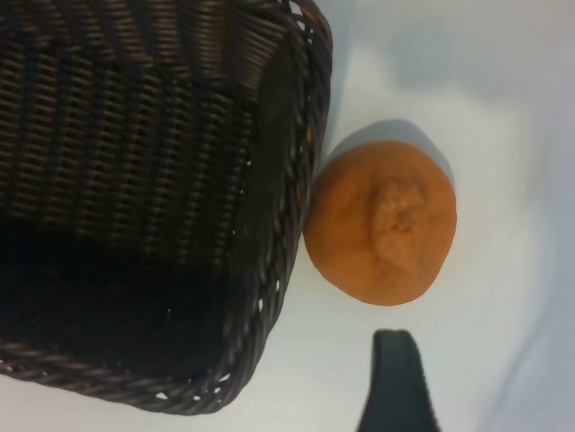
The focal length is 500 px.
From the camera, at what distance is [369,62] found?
1.093 feet

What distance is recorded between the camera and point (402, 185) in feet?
0.93

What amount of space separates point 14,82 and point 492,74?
0.998 ft

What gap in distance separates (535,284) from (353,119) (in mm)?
170

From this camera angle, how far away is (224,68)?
28.9 cm

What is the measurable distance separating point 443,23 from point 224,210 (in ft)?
0.63

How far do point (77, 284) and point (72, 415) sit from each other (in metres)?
0.11

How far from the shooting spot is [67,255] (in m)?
0.30

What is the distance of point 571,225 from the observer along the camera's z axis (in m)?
0.35

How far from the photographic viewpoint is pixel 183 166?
1.023 feet

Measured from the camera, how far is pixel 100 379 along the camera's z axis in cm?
22.3

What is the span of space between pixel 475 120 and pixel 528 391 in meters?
0.19

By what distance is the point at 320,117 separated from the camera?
221mm

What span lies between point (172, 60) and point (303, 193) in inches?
5.07

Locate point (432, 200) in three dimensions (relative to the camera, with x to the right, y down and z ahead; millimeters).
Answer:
(86, -9, 297)

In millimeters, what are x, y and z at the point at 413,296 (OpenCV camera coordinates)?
(77, 49, 307)

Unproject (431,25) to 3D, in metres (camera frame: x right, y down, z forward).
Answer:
(0.097, -0.128, 0.335)

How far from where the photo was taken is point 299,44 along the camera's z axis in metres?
0.22
